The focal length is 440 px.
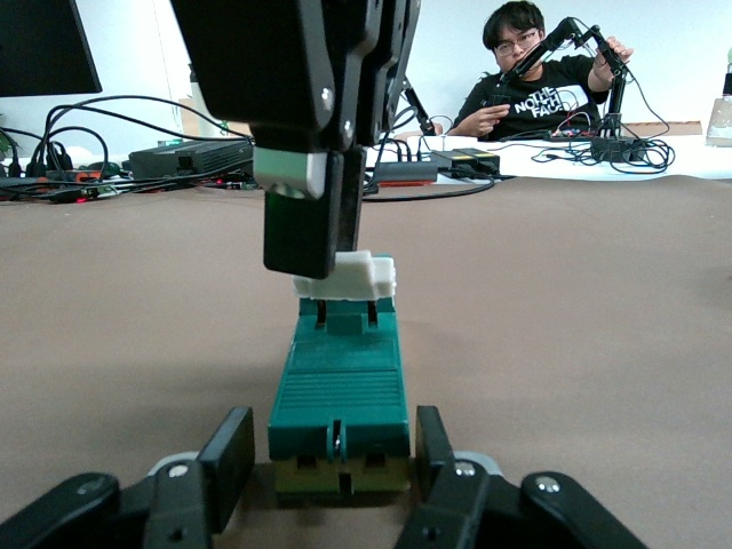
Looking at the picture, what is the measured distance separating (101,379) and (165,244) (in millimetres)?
226

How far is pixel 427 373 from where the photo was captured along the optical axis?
0.672 feet

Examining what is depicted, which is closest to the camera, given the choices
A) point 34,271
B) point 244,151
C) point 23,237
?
point 34,271

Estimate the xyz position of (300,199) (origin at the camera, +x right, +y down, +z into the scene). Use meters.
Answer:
(-0.022, -0.026, 0.143)

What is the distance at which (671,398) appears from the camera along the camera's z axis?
18.0cm

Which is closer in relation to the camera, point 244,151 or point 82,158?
point 244,151

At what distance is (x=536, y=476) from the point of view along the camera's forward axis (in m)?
0.11

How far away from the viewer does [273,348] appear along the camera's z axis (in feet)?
0.76

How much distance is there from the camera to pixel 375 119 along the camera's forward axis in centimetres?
16.2

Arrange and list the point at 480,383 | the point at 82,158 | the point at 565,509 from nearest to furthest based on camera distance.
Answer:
the point at 565,509, the point at 480,383, the point at 82,158

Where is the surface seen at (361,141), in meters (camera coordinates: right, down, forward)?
(-0.003, -0.052, 0.166)

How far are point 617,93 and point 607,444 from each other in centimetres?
136.8

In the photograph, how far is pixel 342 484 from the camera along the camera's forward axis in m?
0.14

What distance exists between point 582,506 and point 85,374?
0.22 meters

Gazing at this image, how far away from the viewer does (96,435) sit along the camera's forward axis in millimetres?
174

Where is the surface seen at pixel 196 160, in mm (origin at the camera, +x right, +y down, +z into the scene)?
(-270, -186, 688)

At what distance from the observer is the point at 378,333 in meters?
0.18

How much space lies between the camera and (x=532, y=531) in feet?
0.33

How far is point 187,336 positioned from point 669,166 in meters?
0.82

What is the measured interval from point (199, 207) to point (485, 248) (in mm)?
359

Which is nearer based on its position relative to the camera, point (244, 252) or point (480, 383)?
point (480, 383)

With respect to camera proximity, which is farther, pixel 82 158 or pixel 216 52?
pixel 82 158

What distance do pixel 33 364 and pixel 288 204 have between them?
0.591 ft
